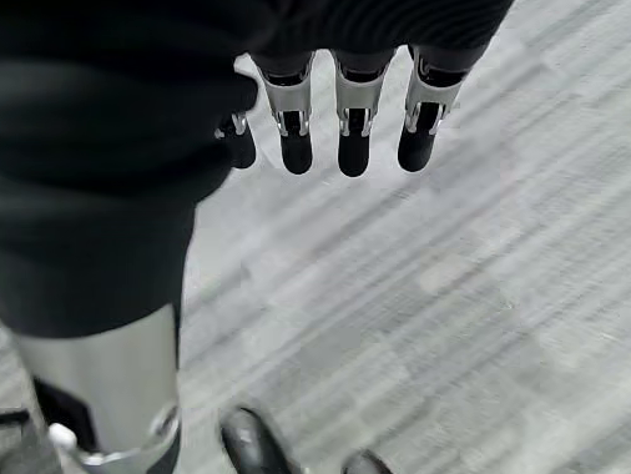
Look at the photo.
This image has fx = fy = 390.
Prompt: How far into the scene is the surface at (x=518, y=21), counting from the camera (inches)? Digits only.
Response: 27.8

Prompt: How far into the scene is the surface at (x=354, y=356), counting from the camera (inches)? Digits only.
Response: 23.9

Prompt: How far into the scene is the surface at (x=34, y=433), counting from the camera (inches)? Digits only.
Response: 26.2

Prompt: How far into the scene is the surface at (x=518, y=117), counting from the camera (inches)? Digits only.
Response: 26.0

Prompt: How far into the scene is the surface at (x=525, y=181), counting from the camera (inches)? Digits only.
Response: 24.9

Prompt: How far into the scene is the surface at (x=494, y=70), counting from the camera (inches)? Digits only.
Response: 27.1

